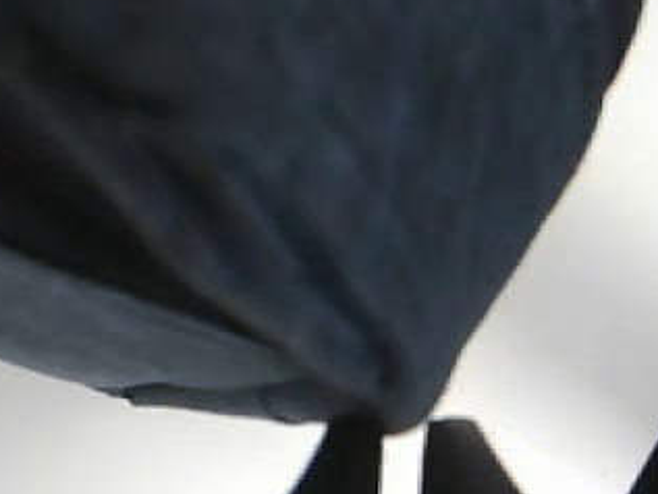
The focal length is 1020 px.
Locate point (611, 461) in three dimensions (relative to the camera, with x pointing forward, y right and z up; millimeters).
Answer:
(225, 62, -47)

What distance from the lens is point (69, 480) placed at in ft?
0.636

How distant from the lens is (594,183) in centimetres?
21.6

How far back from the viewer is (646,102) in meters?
0.215

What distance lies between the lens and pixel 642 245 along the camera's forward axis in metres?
0.220

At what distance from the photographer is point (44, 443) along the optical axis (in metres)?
0.191

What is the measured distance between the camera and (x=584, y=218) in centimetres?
21.7

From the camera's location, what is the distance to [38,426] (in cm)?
19.0

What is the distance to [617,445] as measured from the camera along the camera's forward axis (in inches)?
8.83

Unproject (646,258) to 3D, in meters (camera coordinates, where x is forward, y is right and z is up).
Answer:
(0.221, 0.069, -0.003)

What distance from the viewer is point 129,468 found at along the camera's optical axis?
196 mm
